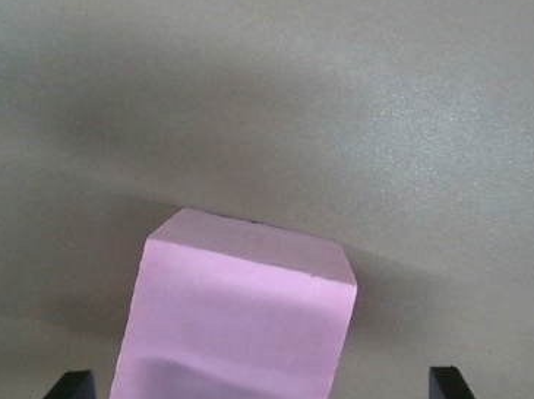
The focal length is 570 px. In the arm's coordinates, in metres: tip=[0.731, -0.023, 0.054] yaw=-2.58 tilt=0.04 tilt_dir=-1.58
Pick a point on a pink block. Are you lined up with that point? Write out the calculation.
Pink block: at (242, 307)
Going straight down, the gripper lands at: (265, 372)
Offset right in the image ≈ -0.007 m
Offset up in the image ≈ 0.020 m
Image right, in the arm's axes = (cos(yaw), sin(yaw)) = (cos(-2.58), sin(-2.58)) = (-0.846, -0.533)
Image up, in the arm's axes = (-sin(yaw), cos(yaw)) = (0.533, -0.846)
Move = offset right * image right + offset up * image up = -0.007 * (-0.846, -0.533) + 0.020 * (0.533, -0.846) = (0.017, -0.013) m
Goal = tip + move = (0.731, -0.023) + (0.017, -0.013) = (0.748, -0.036) m
Distance to move = sqrt(0.017^2 + (-0.013)^2) = 0.021 m
Lined up (within 0.02 m)? 0.021 >= 0.02, so no
